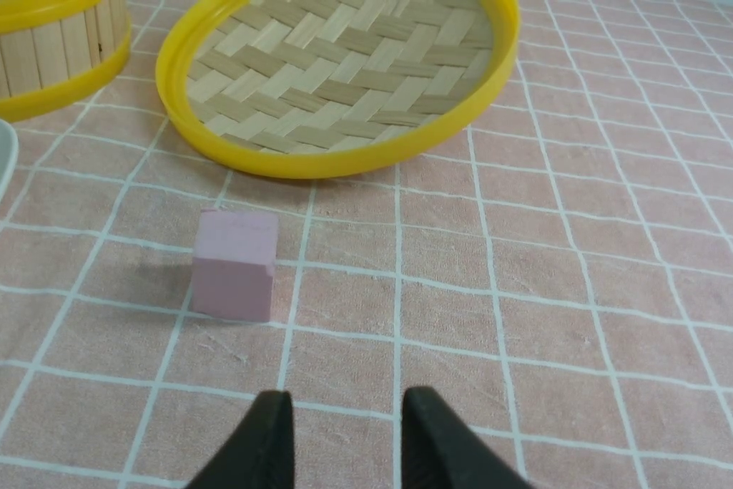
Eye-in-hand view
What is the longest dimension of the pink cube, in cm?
4.7
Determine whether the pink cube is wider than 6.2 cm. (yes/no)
no
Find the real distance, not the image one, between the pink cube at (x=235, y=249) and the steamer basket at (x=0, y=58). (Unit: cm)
19.7
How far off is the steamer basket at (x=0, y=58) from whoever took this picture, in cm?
35.8
